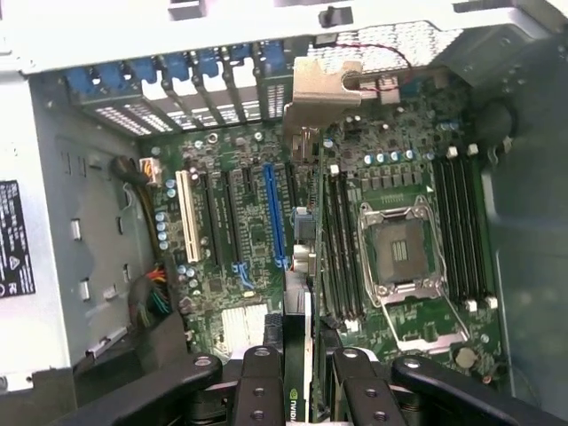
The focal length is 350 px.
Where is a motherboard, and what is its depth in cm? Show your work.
Pixel: (406, 272)
Edge pixels: (179, 281), (486, 224)
Size in pixels = sqrt((486 - 179)^2 + (281 - 224)^2) = 312 px
Actual size ≈ 30.5 cm
Distance from the camera = focal length * actual size / size in pixels = 350 * 30.5 / 312 = 34.2 cm
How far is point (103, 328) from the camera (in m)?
0.232
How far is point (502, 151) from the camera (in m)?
0.310
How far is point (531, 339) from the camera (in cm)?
30.4
